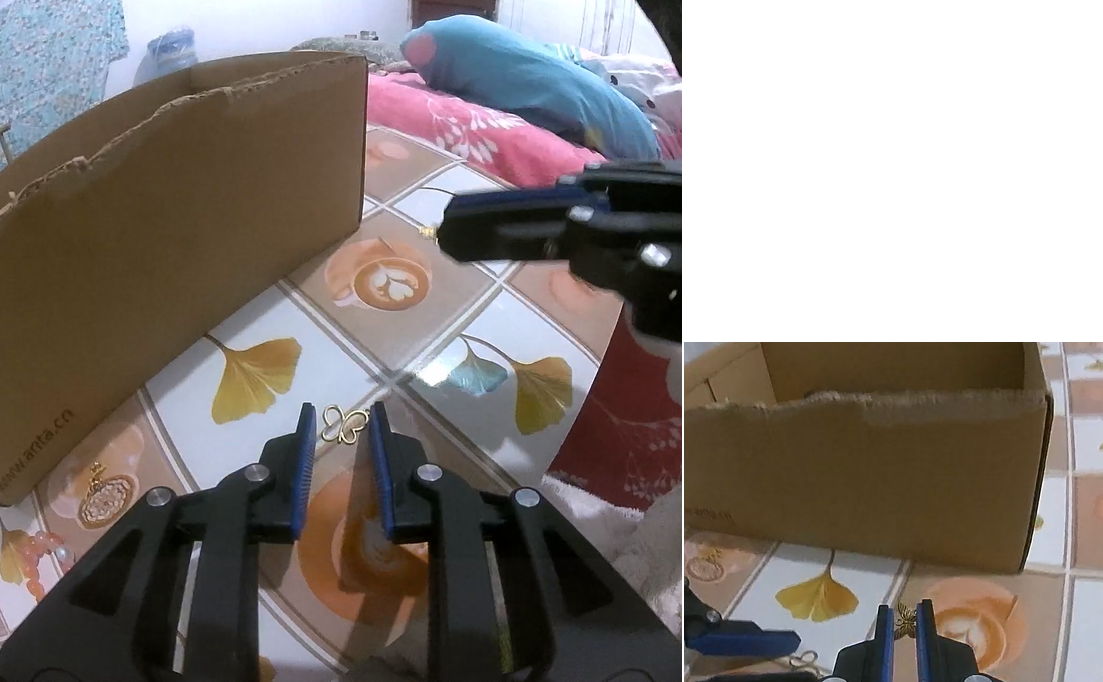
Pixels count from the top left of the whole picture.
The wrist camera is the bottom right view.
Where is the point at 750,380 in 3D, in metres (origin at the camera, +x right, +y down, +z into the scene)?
(-0.160, -0.147, 0.368)

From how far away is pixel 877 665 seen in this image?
0.284 feet

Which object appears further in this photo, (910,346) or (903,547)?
(910,346)

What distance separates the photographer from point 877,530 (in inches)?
8.30

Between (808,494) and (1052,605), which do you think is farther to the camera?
(808,494)

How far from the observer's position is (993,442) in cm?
15.1

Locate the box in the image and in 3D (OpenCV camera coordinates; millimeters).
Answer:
(846, 490), at (-25, -11, 195)

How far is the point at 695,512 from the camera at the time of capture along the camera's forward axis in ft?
0.844

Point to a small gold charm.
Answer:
[904,623]

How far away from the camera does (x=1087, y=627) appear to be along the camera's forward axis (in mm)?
167

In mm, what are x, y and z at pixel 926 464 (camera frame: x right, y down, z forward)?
(15, -22, 168)

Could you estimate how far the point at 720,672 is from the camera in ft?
0.578

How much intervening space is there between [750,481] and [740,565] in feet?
0.210

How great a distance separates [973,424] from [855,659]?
104 mm

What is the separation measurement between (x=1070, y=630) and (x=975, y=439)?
11.1 cm

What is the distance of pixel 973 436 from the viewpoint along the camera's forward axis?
0.151 meters

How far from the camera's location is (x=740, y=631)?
160 millimetres

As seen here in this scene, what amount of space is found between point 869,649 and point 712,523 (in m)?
0.218

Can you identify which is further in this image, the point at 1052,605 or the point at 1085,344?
the point at 1085,344
